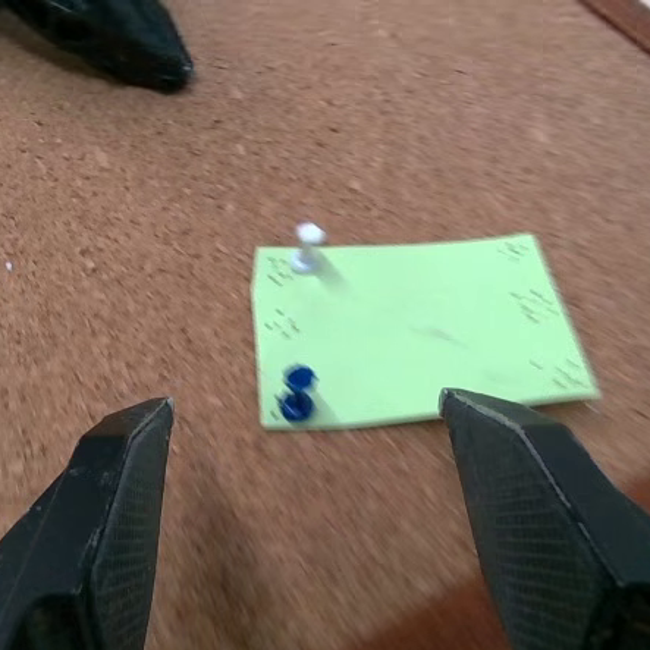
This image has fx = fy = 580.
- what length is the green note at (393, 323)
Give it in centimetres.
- 7.8cm
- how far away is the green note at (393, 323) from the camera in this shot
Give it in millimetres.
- 143mm
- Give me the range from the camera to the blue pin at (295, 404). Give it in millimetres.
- 128mm
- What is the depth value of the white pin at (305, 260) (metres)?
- 0.148m
